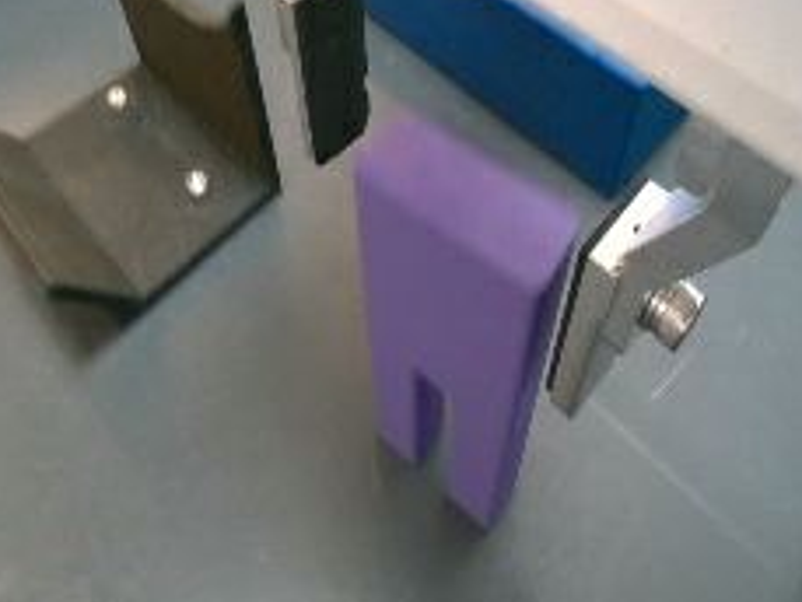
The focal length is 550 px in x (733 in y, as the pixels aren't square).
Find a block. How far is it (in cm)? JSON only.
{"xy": [467, 257], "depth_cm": 12.2}
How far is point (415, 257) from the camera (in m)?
0.135
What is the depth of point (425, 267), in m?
0.134
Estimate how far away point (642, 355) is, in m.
0.227
